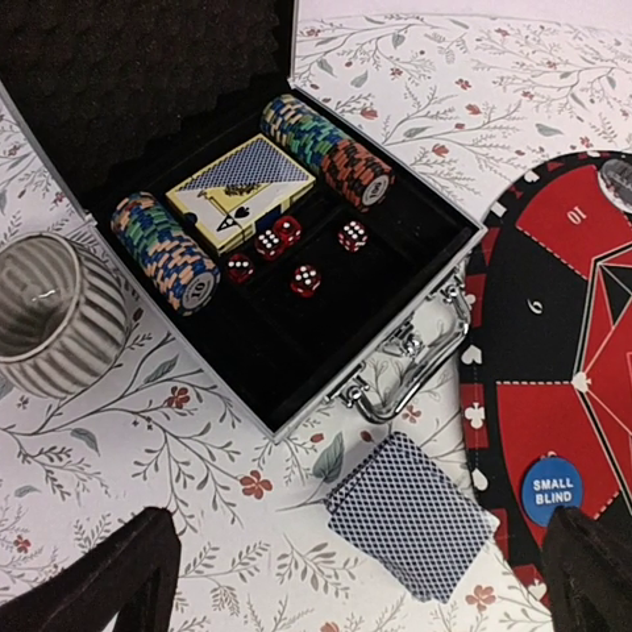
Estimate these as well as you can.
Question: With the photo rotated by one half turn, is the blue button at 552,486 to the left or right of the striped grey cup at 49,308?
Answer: left

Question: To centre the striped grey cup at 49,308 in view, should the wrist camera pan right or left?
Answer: left

